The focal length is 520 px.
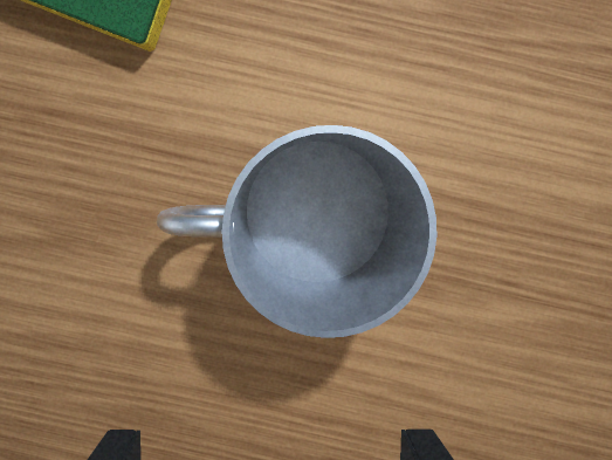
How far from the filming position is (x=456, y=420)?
0.33 metres

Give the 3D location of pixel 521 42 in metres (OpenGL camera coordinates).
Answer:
(0.121, 0.106, -0.299)

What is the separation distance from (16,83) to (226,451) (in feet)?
0.84

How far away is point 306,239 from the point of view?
305 millimetres

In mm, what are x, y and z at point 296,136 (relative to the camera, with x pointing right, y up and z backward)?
(-4, 38, -209)

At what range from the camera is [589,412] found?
32.9 centimetres

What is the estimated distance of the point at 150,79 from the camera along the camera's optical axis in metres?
0.29

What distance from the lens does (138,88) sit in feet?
0.97

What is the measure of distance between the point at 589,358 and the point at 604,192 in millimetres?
101

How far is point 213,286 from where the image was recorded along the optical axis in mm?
311

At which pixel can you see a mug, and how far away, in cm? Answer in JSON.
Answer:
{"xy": [322, 231], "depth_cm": 30.5}

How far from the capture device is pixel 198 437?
324mm

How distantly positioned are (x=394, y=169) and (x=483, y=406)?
0.18 m

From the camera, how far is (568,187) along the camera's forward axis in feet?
1.02

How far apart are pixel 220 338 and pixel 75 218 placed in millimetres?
113
